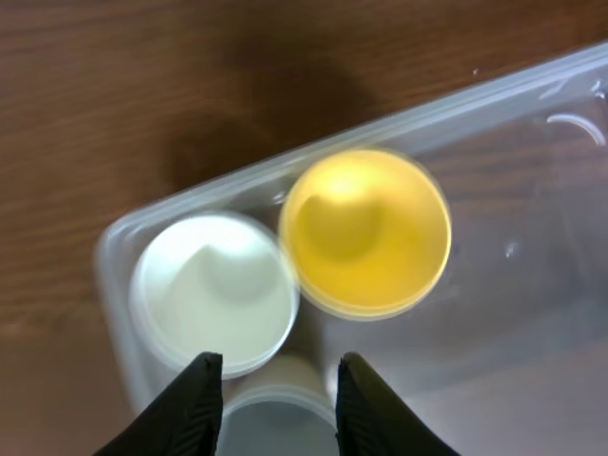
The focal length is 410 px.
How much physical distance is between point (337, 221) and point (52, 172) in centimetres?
20.7

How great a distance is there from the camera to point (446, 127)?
0.277 meters

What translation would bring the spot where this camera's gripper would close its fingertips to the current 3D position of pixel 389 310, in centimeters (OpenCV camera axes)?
(4.6, 0.3, 9.4)

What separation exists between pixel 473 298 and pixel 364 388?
231 mm

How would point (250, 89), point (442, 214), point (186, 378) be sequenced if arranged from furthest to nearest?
point (250, 89) > point (442, 214) > point (186, 378)

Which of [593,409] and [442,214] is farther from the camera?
[593,409]

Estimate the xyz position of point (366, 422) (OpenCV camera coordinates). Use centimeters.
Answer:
(1.0, 3.2, 6.7)

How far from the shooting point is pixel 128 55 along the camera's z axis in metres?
0.272

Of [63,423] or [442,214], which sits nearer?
[442,214]

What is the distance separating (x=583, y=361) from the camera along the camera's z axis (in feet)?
0.939

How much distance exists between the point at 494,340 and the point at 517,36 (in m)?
0.199

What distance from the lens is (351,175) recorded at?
194 millimetres

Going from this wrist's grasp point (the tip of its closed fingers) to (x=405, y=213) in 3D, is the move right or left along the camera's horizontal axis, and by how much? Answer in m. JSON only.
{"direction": "right", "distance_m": 0.056}

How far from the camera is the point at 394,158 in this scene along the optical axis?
186 millimetres

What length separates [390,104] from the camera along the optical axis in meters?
0.276

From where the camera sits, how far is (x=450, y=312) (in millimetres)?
283

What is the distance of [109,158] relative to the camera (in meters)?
0.275

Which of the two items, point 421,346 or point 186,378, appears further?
point 421,346

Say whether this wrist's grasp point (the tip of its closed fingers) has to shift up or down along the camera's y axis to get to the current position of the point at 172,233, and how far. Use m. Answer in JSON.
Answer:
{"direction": "up", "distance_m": 0.031}

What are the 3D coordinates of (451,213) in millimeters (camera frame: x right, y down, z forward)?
(97, -10, 279)

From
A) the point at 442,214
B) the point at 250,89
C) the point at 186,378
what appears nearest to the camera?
the point at 186,378

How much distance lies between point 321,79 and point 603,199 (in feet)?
0.655

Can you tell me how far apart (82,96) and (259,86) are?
12.3 cm

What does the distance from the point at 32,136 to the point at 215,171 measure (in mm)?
133

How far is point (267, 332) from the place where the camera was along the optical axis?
0.625ft

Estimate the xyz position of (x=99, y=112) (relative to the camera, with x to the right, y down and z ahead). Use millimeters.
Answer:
(-141, -80, 273)

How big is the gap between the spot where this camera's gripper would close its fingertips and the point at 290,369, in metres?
0.158
